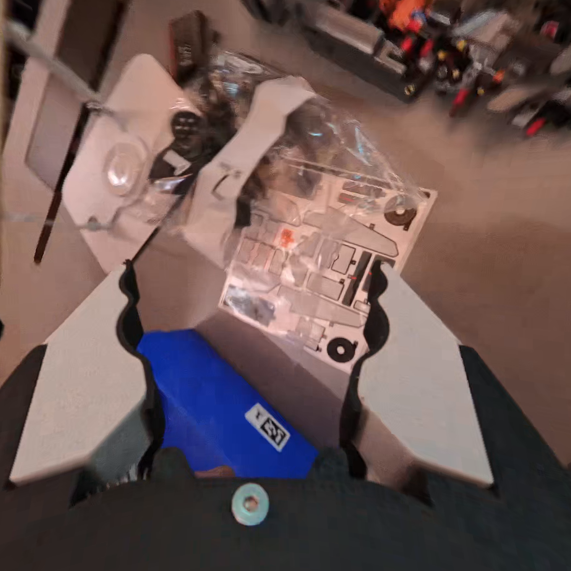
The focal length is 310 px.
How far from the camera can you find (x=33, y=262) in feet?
1.470

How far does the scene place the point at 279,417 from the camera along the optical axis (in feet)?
0.960

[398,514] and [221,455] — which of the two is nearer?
[398,514]

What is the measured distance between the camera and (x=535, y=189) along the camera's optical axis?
0.224 meters

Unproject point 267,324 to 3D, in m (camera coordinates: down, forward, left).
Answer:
(0.039, 0.301, 0.021)

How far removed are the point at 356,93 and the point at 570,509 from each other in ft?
0.929

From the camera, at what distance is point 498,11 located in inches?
7.34

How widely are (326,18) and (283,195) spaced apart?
127mm

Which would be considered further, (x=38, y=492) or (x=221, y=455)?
(x=221, y=455)

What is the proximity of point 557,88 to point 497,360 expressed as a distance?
6.81 inches

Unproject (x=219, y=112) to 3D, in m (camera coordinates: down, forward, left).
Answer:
(-0.158, 0.280, 0.063)

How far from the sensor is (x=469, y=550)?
47 millimetres

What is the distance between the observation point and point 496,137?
0.231 m

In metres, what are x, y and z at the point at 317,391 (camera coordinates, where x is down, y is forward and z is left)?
(0.097, 0.286, -0.026)

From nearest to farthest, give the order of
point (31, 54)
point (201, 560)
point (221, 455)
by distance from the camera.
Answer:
point (201, 560) → point (221, 455) → point (31, 54)

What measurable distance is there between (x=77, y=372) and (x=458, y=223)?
25.3 cm

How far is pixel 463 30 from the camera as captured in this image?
194 millimetres

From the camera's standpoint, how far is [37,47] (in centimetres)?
24.2

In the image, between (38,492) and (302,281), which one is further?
(302,281)

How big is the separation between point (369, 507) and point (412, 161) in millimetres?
252

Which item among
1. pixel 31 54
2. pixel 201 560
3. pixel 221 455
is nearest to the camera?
pixel 201 560

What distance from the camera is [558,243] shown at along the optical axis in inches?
8.71

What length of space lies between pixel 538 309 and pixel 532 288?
1.4cm
